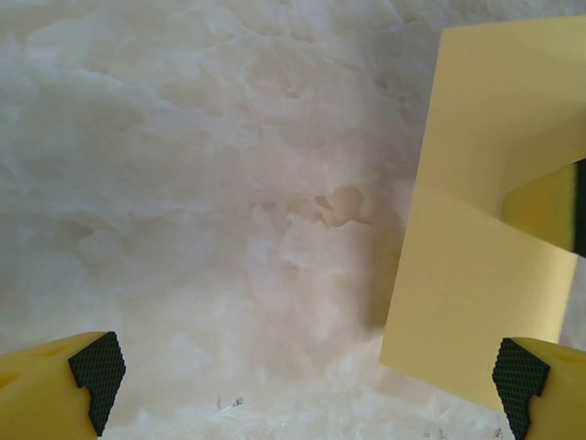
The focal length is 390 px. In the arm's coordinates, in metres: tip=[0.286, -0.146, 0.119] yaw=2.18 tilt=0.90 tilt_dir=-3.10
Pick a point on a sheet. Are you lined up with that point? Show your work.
Sheet: pixel (488, 172)
Going straight down, the gripper lands at: (181, 337)
Gap right in the image: about 0.114 m
Gap up in the image: about 0.078 m
Image right, in the arm's axes = (cos(yaw), sin(yaw)) = (cos(2.18), sin(2.18)) = (-0.572, 0.820)
Image up, in the arm's axes = (-sin(yaw), cos(yaw)) = (-0.820, -0.572)
Move = gap right * image right + gap up * image up = 0.114 * (-0.572, 0.820) + 0.078 * (-0.820, -0.572) = (-0.129, 0.049) m
Goal = tip + move = (0.286, -0.146) + (-0.129, 0.049) = (0.157, -0.097) m
Length of the move = sqrt((-0.129)^2 + 0.049^2) = 0.138 m
Lined up (within 0.02 m)? 0.138 >= 0.02, so no
